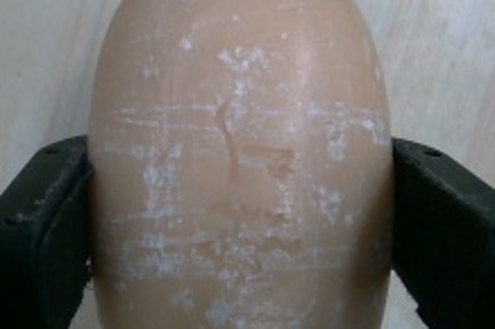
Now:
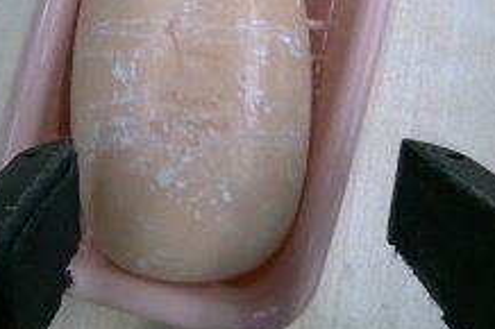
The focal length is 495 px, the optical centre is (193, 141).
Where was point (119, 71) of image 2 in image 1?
moved
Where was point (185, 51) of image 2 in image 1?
moved
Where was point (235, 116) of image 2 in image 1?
moved
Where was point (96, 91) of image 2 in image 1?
moved
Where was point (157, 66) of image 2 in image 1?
moved
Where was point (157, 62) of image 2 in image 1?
moved
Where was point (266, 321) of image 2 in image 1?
out of view
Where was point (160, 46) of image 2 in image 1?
moved
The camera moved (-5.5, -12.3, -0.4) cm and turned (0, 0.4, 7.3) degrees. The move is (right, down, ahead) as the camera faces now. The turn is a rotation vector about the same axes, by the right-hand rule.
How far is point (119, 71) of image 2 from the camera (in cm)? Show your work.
Match in image 1: it moved, so can't triangulate
Estimated depth ≈ 11.1 cm
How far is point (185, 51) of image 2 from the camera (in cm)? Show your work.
Match in image 1: it moved, so can't triangulate
Estimated depth ≈ 11.0 cm
